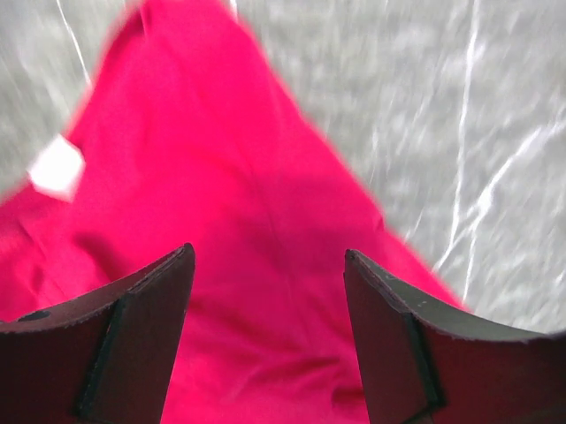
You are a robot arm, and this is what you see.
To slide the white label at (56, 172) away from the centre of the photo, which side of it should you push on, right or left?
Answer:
right
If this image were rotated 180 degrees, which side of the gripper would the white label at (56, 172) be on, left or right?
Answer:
right
